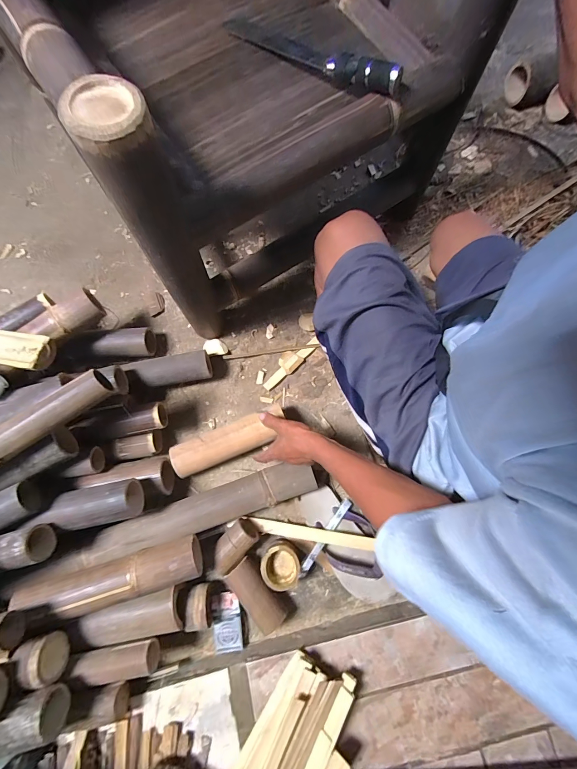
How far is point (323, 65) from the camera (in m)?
0.475
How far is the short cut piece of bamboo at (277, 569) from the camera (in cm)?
62.4
